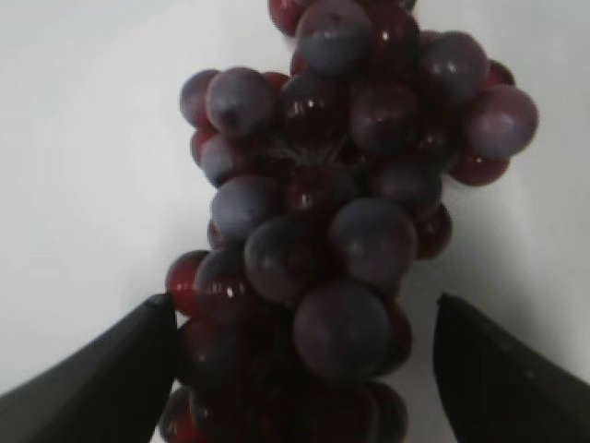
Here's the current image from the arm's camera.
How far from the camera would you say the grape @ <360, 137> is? About 105 mm
